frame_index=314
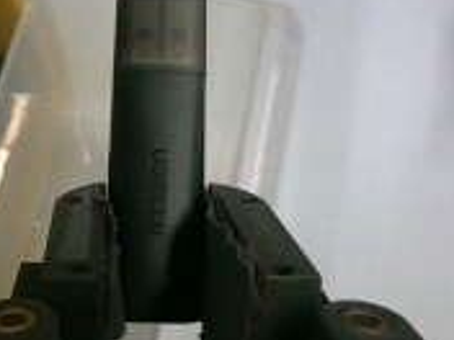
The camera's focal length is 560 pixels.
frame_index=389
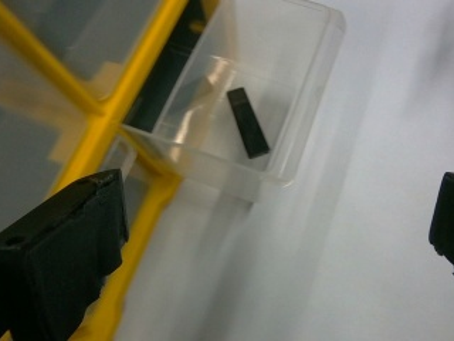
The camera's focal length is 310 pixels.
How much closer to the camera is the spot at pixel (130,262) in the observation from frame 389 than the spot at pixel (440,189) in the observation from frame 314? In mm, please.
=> 34 mm
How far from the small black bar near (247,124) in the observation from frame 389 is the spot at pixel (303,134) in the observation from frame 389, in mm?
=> approximately 82 mm
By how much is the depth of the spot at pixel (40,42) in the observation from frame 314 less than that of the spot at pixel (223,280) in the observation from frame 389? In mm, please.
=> 67 mm
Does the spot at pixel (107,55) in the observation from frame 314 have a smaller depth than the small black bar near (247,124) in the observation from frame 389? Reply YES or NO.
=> YES
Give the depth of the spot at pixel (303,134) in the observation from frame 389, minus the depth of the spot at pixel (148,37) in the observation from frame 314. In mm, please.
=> 81 mm
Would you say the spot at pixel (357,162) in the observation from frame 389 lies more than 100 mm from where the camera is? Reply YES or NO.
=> YES
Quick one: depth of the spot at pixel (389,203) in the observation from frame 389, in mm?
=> approximately 243 mm
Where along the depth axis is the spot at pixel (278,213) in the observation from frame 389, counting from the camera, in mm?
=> approximately 250 mm
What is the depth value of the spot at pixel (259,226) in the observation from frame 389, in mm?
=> approximately 249 mm
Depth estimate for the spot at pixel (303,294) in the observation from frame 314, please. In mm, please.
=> approximately 74 mm
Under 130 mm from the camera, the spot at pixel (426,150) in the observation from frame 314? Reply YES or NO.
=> NO
